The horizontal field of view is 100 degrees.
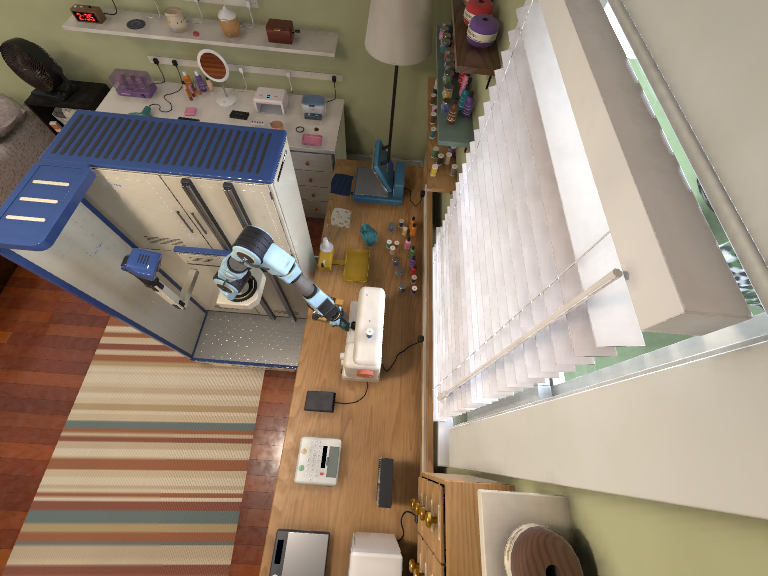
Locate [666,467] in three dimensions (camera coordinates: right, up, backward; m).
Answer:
(0.287, -0.182, -0.330)

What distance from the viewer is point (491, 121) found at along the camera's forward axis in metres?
0.852

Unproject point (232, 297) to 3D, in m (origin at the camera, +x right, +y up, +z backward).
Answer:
(-0.652, -0.041, -1.399)

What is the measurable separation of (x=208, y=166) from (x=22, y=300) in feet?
7.974

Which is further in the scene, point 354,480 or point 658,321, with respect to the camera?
point 354,480

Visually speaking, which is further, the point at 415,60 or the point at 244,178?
the point at 415,60

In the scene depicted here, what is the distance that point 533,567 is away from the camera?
0.421 meters

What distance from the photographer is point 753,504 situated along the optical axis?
25.5 cm

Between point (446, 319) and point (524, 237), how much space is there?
60.0cm

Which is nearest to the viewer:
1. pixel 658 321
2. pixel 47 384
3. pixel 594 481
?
pixel 658 321

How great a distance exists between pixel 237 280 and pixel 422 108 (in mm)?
1971

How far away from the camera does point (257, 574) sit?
174.6cm

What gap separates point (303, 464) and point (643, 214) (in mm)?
1389

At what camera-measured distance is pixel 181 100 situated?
2289mm

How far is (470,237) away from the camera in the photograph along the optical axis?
943mm

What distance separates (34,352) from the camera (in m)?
2.192

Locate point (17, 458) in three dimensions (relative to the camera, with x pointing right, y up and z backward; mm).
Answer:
(-2160, -1005, -1916)

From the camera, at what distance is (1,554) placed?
1.721 m

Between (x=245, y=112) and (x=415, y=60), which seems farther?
(x=245, y=112)

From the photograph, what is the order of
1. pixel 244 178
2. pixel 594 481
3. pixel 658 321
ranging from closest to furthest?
pixel 658 321
pixel 594 481
pixel 244 178

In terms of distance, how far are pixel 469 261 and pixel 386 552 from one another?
929 mm

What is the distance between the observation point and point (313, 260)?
1.938m

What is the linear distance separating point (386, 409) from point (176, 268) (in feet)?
4.199
